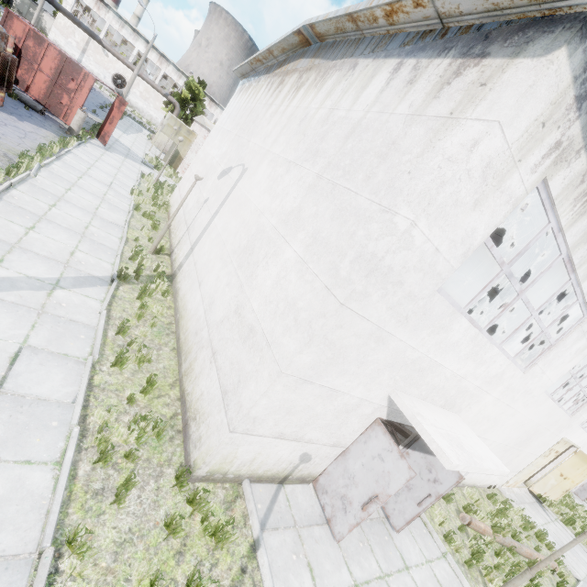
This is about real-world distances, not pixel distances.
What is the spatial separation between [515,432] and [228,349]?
36.6ft

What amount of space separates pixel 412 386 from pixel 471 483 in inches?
406

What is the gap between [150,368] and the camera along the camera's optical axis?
634 centimetres

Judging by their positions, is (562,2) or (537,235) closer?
(562,2)

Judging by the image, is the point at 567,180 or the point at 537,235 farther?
the point at 537,235

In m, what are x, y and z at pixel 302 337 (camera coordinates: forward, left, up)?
(4.24, -0.13, -0.63)

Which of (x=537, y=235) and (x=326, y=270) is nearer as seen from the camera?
(x=326, y=270)

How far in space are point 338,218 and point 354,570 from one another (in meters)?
6.55

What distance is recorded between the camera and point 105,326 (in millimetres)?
6457

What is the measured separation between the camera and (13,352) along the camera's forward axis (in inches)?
184

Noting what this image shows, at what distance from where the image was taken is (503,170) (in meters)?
3.73

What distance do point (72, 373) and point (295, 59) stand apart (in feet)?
37.5

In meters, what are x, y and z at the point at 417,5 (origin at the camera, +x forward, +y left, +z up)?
(4.79, -2.03, 4.71)

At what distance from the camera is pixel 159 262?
32.4 ft

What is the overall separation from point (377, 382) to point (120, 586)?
14.5 ft

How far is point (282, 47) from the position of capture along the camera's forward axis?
10609 mm

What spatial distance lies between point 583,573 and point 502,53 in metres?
21.0

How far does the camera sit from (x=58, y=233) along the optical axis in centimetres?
808

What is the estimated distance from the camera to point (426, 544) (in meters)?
7.61

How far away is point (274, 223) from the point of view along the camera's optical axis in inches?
248

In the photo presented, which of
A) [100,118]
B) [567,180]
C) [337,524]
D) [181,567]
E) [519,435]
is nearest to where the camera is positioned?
[181,567]

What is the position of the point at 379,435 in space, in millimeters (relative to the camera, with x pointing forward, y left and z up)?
(5941, -1736, -2869)

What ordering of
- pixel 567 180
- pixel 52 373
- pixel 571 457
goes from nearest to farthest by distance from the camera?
pixel 567 180 < pixel 52 373 < pixel 571 457
